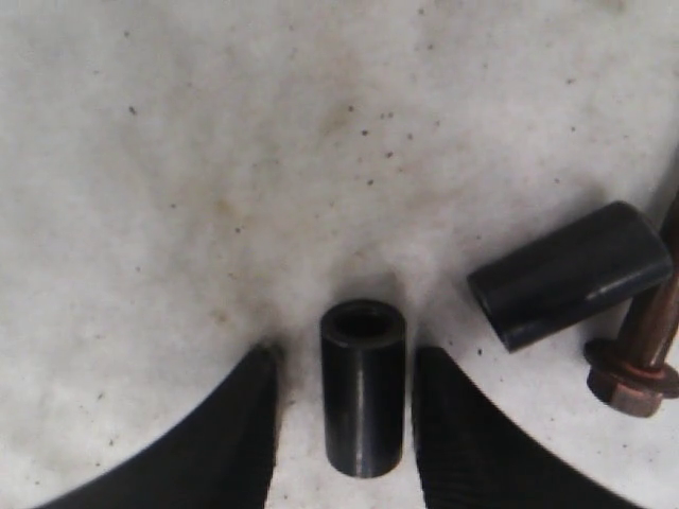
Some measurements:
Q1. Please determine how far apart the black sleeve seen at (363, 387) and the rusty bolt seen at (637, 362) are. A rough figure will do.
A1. 2 inches

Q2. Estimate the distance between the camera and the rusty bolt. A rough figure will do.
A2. 4 inches

